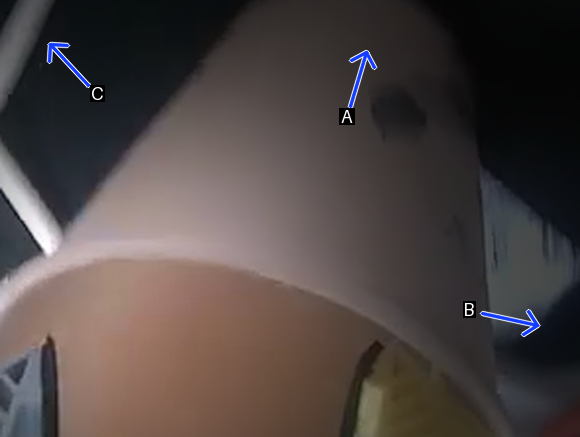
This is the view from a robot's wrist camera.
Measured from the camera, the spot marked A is 6.4 inches away.
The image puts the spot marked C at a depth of 7.6 inches.
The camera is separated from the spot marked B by 8.4 inches.
